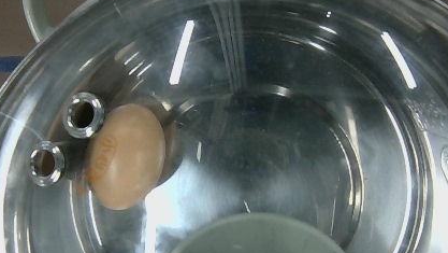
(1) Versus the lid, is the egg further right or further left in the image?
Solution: Left.
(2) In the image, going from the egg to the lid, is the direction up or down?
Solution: Up.
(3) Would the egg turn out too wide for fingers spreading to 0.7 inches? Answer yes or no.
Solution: Yes.
